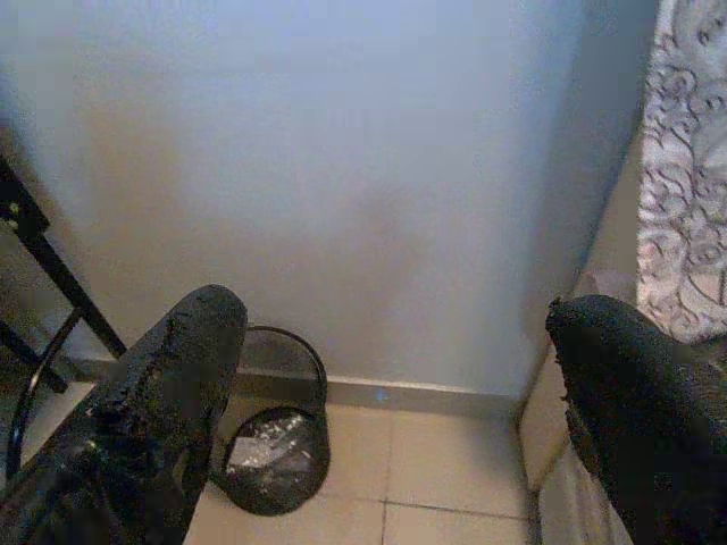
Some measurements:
From where this photo was taken, how far away is the wastebasket at (276, 436)? Roughly is fine. Use a full sentence.
Answer:
Measured from the camera, the wastebasket at (276, 436) is 82 centimetres away.
I need the actual distance from point (403, 220) to the wastebasket at (276, 436), not the on-screen one. Roughly is fine. Use a full sentence.
Answer:
The 3D distance between point (403, 220) and the wastebasket at (276, 436) comes to 47 centimetres.
In three-dimensional space, how far apart are point (395, 528) and point (194, 402)? Roughly is fine. Use a full sentence.
Answer:
Between point (395, 528) and point (194, 402), the distance is 86 centimetres.
How much distance separates the camera from point (194, 402)? Roughly is fine. Use a full sentence.
Answer:
The scene depth at point (194, 402) is 7 centimetres.
Quick one: point (403, 220) nearer the lens than point (619, 324)? Return a boolean.
Answer:
false
how far is it point (347, 77) to point (517, 51)
Roughly is fine. Use a full sentence.
Answer:
The Euclidean distance from point (347, 77) to point (517, 51) measures 17 centimetres.
So how far away from us is point (166, 497) in this picture? Roughly is fine. Use a full sentence.
Answer:
Point (166, 497) has a depth from the camera of 6 centimetres.
